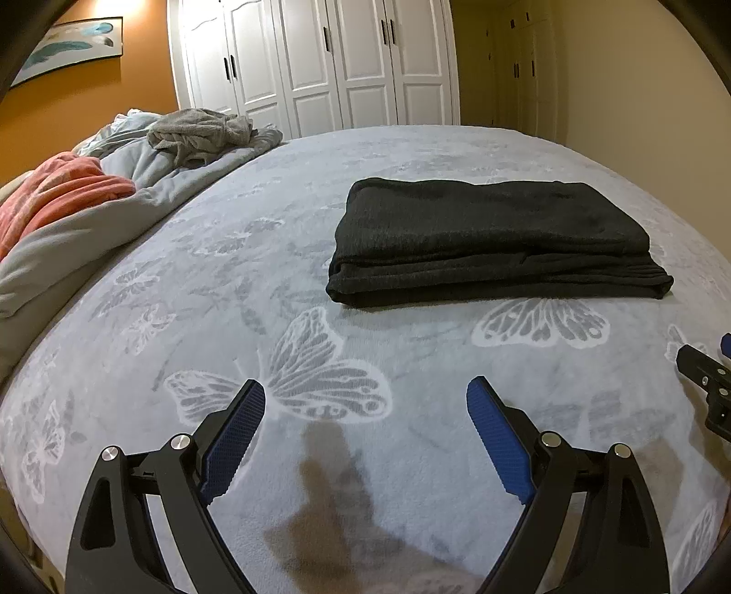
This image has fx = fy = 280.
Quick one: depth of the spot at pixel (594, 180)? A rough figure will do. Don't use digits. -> Forty-two centimetres
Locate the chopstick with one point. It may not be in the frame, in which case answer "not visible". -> not visible
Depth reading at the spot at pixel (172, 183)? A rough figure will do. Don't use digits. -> Sixty-five centimetres
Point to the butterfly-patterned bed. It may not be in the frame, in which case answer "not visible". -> (319, 192)
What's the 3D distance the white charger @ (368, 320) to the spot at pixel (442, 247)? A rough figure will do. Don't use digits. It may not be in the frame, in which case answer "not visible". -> not visible
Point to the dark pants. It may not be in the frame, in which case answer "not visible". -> (494, 241)
